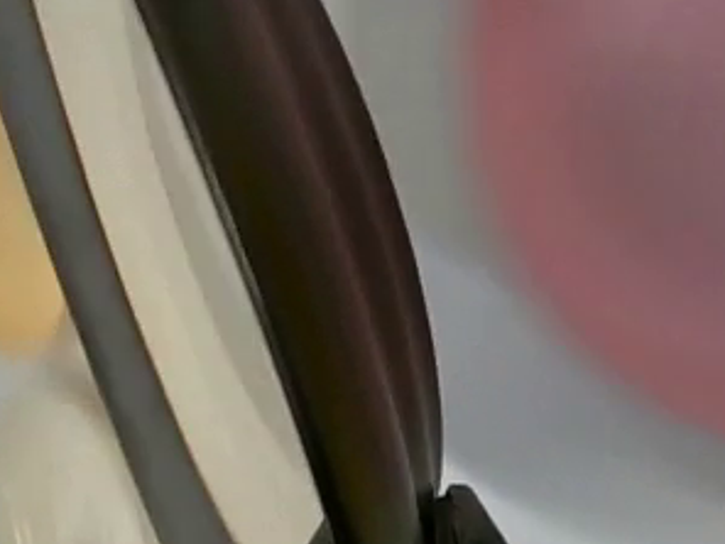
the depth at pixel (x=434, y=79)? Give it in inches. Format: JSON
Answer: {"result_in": 13.1}
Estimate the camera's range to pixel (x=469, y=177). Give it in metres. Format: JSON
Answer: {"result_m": 0.328}
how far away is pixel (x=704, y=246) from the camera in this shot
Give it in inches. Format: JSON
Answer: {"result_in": 10.5}
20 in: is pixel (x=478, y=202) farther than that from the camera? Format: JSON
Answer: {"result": false}
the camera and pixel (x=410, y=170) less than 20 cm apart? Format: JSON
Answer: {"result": false}
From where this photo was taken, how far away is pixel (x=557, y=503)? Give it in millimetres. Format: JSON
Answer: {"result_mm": 315}
